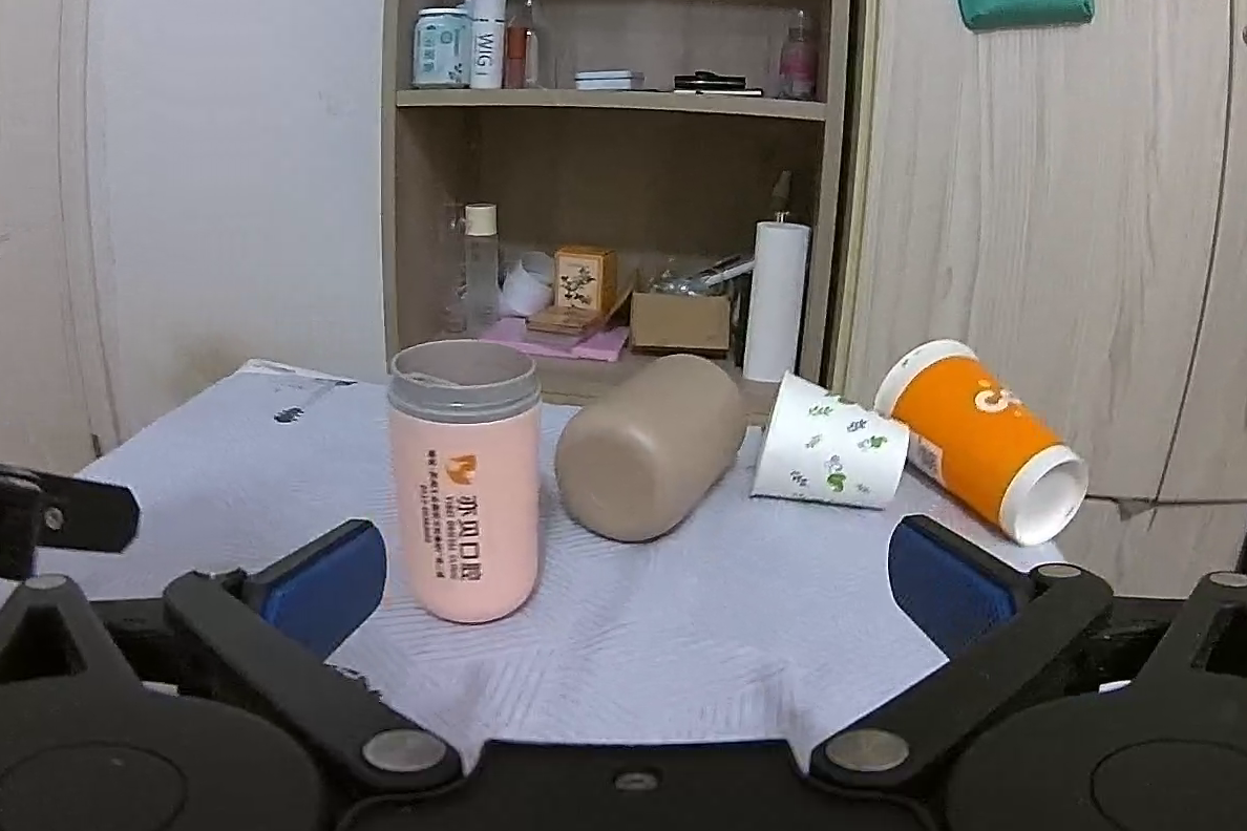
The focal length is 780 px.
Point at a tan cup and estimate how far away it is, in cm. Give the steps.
Position in the image: (650, 462)
Edges: (599, 396), (702, 499)
Span in pixels = √((702 - 599)² + (499 - 396)²) = 146 px
Actual span ≈ 7.3 cm
Depth = focal length · actual span / span in pixels = 780 · 7.3 / 146 = 39.0 cm
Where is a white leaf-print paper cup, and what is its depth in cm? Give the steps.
Position in the image: (828, 451)
Edges: (818, 504), (848, 403)
Span in pixels = √((848 - 818)² + (504 - 403)²) = 105 px
Actual span ≈ 6.0 cm
Depth = focal length · actual span / span in pixels = 780 · 6.0 / 105 = 44.6 cm
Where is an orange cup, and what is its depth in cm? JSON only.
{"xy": [986, 451], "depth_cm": 41.3}
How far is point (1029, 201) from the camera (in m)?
0.656
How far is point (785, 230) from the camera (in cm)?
83.0
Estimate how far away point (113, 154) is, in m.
1.223
